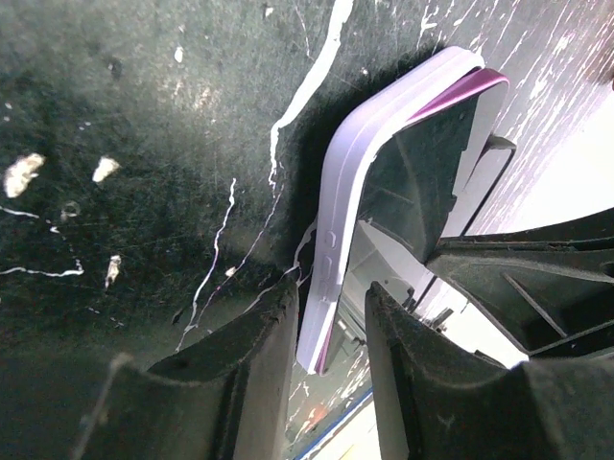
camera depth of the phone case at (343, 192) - 4 in
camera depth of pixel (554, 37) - 9 in
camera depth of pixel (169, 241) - 4 in
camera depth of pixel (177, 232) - 4 in
